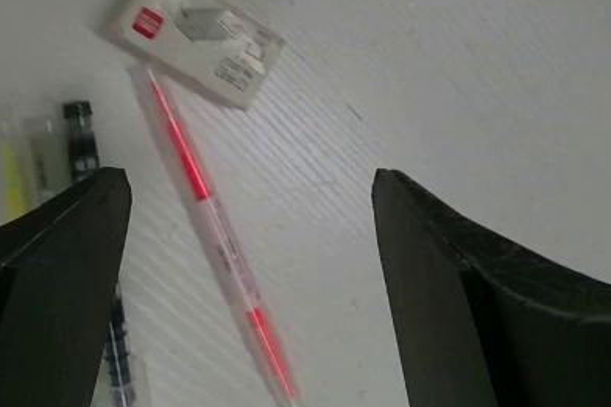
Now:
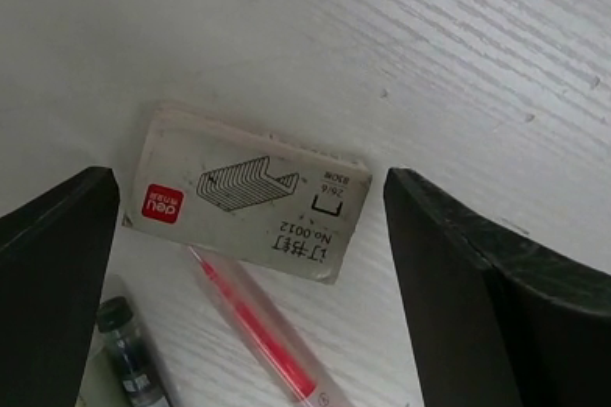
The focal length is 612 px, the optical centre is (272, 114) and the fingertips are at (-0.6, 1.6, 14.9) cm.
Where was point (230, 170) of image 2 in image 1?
[199, 11]
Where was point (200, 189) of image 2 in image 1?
[175, 19]
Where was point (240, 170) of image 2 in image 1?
[205, 14]
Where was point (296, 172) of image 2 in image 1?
[241, 25]
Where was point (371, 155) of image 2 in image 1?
[282, 32]
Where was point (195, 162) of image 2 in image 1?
[177, 0]
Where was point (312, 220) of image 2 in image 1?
[243, 60]
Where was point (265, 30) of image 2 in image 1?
out of view
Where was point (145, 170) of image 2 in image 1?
out of view
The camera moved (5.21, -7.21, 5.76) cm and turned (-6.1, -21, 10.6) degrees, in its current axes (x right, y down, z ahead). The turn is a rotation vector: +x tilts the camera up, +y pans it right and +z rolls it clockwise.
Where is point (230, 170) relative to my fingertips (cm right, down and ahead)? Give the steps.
Match in image 1: (199, 11)
Lens distortion: small
Without the rotation = (199, 11) rotated by (6.1, 21, -10.6) degrees = (401, -66)
Parallax in y = -66 - 170 = -236 px
Pixels from centre = -66 - 114 = -180 px
Depth = (focal length * move down - pixels from centre * move ahead) / parallax = (612 * (-7.21) - (-180) * 5.76) / (-236) = (-4412.52 - (-1036.8)) / (-236) = -3375.72 / (-236) = 14.3 cm
Right of the camera = (x - centre x) * depth / focal length = (230 - 272) * 14.3 / 612 = -1.0 cm
Down from the camera = (y - centre y) * depth / focal length = (170 - 114) * 14.3 / 612 = 1.3 cm
Offset = (right, down, depth) - fingertips = (-1.0, 1.3, 14.3) - (-0.6, 1.6, 14.9) = (-0.4, -0.3, -0.6) cm
Between the fingers? yes
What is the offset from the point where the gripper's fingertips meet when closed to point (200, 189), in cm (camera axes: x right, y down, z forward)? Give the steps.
Match in image 1: (175, 19)
Lens distortion: small
Without the rotation = (175, 19) rotated by (6.1, 21, -10.6) degrees = (379, -51)
Parallax in y = -51 - 189 = -240 px
Pixels from centre = -51 - 114 = -165 px
Depth = (focal length * move down - pixels from centre * move ahead) / parallax = (612 * (-7.21) - (-165) * 5.76) / (-240) = (-4412.52 - (-950.4)) / (-240) = -3462.12 / (-240) = 14.4 cm
Right of the camera = (x - centre x) * depth / focal length = (200 - 272) * 14.4 / 612 = -1.7 cm
Down from the camera = (y - centre y) * depth / focal length = (189 - 114) * 14.4 / 612 = 1.8 cm
Offset = (right, down, depth) - fingertips = (-1.7, 1.8, 14.4) - (-0.6, 1.6, 14.9) = (-1.1, 0.2, -0.5) cm
Between the fingers? yes
